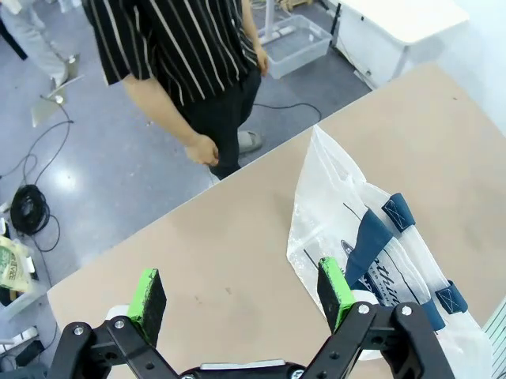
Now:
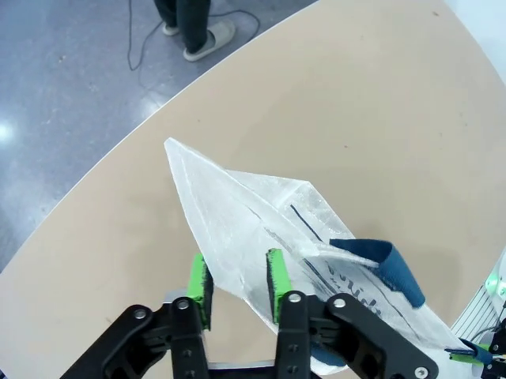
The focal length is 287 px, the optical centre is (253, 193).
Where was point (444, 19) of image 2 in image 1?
[461, 102]
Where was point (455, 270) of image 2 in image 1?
[471, 292]
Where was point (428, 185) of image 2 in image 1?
[445, 223]
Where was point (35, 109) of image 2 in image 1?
[120, 160]
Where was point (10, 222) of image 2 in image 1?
[76, 251]
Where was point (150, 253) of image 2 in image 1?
[242, 249]
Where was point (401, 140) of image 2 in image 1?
[423, 190]
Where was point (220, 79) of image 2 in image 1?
[302, 143]
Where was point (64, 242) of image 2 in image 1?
[175, 234]
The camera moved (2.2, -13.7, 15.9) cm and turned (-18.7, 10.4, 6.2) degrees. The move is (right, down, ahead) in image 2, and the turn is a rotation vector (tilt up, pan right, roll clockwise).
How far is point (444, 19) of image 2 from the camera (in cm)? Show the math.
Same point in image 1: (461, 102)
Lens distortion: too large to triangulate
Depth by eye: about 42.3 cm
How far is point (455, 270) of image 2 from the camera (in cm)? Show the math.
Same point in image 1: (471, 292)
Lens distortion: too large to triangulate
Depth by eye: about 39.3 cm
